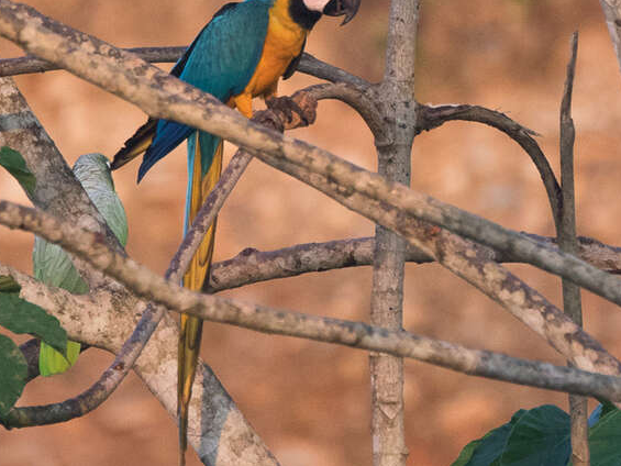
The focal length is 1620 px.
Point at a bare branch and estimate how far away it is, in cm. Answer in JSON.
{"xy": [503, 128], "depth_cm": 254.3}
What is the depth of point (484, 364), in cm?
181.9
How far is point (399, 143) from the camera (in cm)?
261.3
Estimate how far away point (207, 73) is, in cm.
301.7
